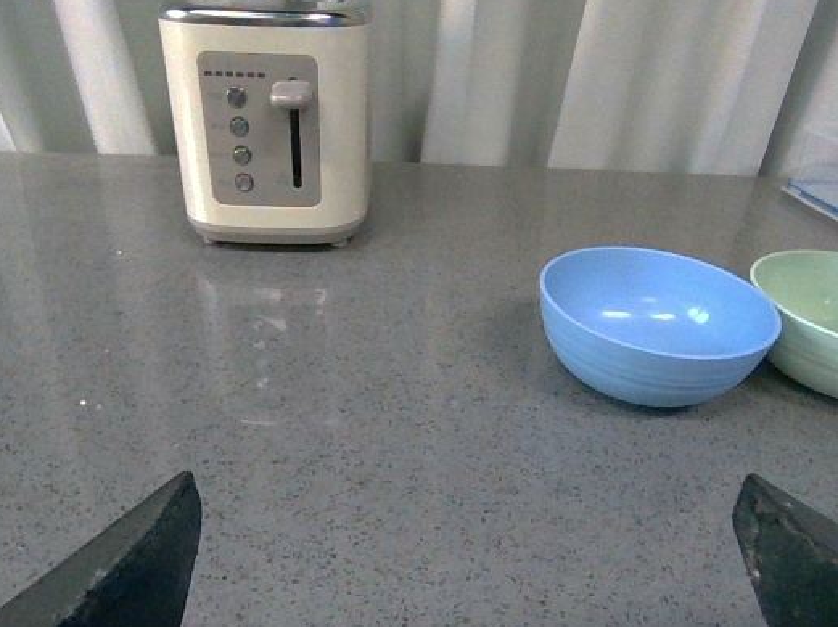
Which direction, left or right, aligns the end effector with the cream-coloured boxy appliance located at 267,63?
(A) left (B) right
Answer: A
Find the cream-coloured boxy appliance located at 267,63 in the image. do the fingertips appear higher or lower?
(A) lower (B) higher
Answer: A
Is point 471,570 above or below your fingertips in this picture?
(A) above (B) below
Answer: B
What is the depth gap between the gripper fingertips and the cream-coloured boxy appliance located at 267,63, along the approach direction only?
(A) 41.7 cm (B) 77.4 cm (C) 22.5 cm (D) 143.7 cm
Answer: A
